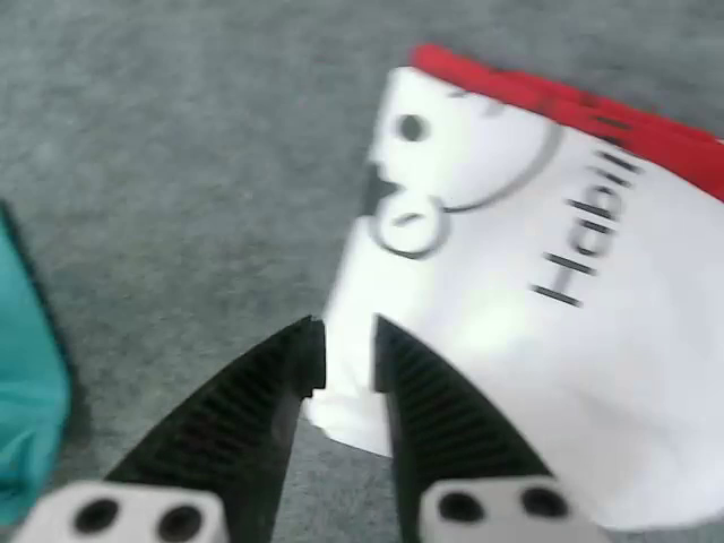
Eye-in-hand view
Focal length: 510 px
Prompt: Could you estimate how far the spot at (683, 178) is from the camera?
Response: Maybe 20.6 cm.

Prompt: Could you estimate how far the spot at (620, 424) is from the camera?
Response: Maybe 19.5 cm.

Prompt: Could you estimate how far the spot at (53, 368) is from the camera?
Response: Maybe 22.9 cm.

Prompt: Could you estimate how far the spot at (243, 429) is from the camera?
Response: Maybe 9.4 cm.

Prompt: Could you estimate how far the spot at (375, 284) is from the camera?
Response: Maybe 19.4 cm.

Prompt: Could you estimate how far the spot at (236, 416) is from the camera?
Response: Maybe 9.6 cm.

